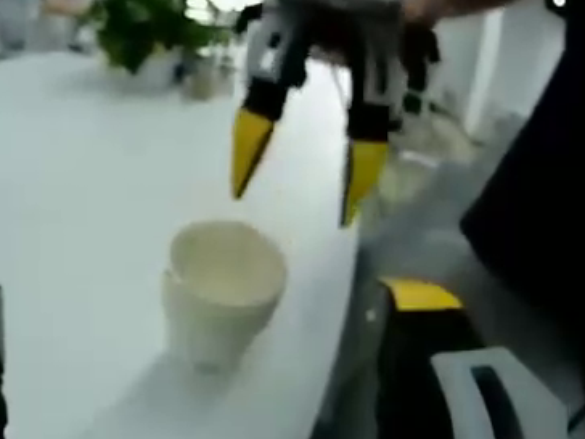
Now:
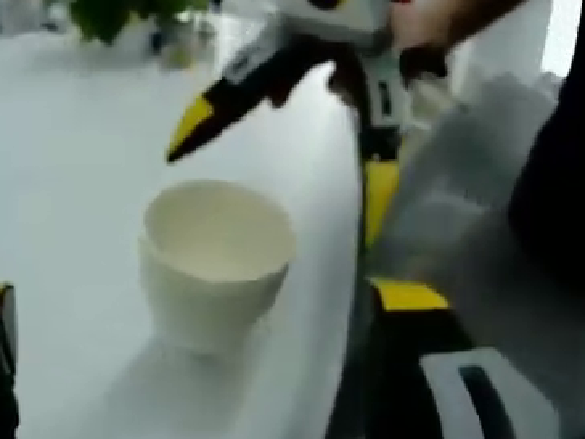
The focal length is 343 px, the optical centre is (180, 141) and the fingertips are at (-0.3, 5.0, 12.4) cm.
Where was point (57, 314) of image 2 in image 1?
[73, 327]
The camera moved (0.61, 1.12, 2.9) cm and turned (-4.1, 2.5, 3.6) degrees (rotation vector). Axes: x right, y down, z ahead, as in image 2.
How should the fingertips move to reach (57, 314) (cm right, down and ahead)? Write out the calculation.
Same point in image 1: (73, 327)
Lens distortion: too large to triangulate
Estimated depth ≈ 21.8 cm
Right of the camera ≈ -9.1 cm
Down from the camera ≈ 12.7 cm
Offset = (right, down, depth) - fingertips = (-9.1, 12.7, 21.8) - (-0.3, 5.0, 12.4) = (-8.8, 7.7, 9.4) cm
Between the fingers? no
